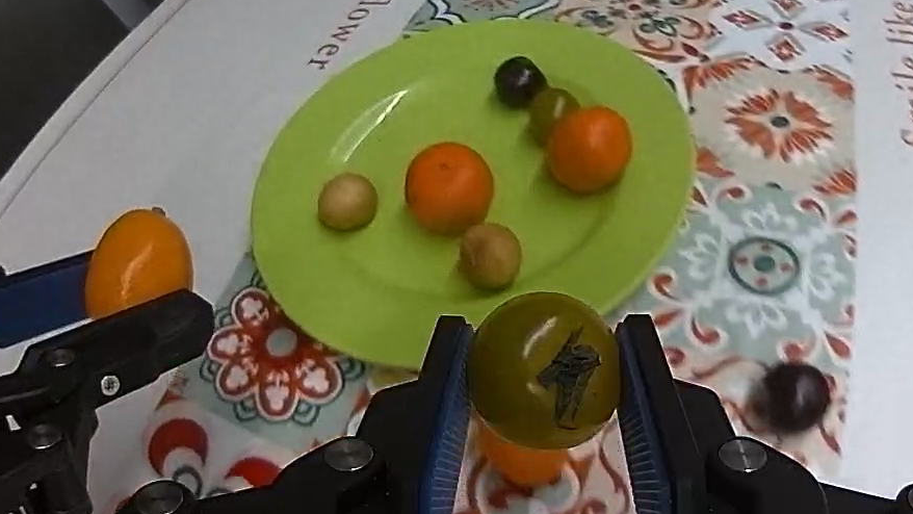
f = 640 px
Operator: width of the orange at (450, 183)? Use a full sentence.
Robot: The physical width of the orange at (450, 183) comes out to 1.6 inches.
Operator: Which of these is closer to the viewer: the orange at (450, 183) or the green fruit at (543, 366)? Use a full sentence.
Robot: Of the orange at (450, 183) and the green fruit at (543, 366), the camera is closer to the green fruit.
Operator: Give me the range from the camera to the green plate. Use a full sentence.
Robot: In camera coordinates, the green plate has a depth of 10.7 inches.
